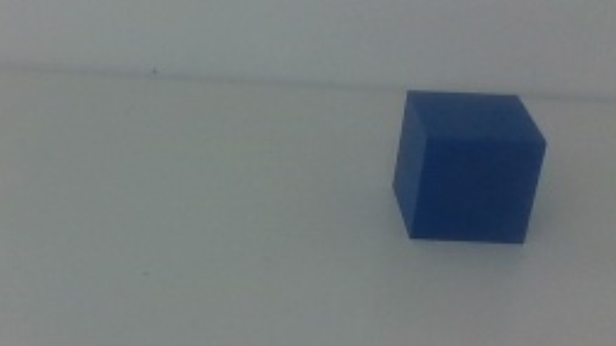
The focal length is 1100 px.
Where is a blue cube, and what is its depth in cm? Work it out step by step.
Position in the image: (468, 157)
Endpoints: (466, 238), (472, 95)
Size in the image = sqrt((472 - 466)^2 + (238 - 95)^2) = 143 px
Actual size ≈ 6.6 cm
Distance = focal length * actual size / size in the image = 1100 * 6.6 / 143 = 50.8 cm
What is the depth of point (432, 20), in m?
0.62
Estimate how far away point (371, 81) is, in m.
0.64
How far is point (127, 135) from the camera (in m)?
0.58
